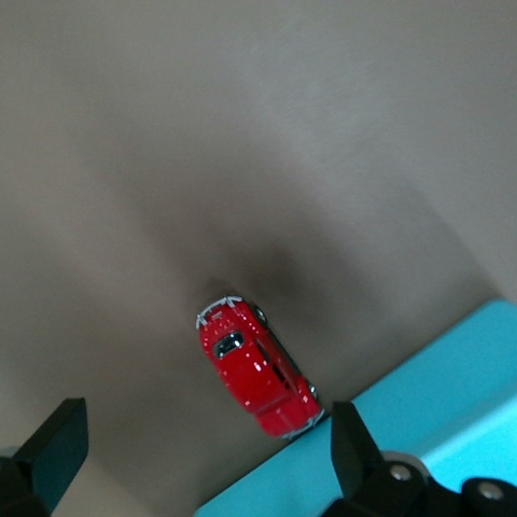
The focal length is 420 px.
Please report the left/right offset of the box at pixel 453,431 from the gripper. 11.8 centimetres right, approximately.
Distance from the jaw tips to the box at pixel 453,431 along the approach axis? 3.8 centimetres forward.
